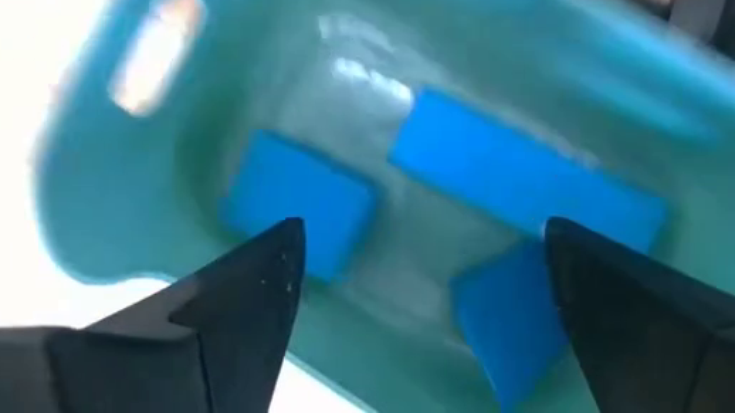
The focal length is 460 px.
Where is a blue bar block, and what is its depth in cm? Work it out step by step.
Position in the image: (507, 315)
Endpoints: (489, 263), (545, 372)
Size in the image = sqrt((545 - 489)^2 + (372 - 263)^2) = 123 px
True size ≈ 3.4 cm
Depth = focal length * true size / size in the image = 460 * 3.4 / 123 = 12.7 cm
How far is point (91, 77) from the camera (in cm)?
10.1
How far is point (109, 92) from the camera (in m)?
0.106
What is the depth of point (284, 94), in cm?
15.3
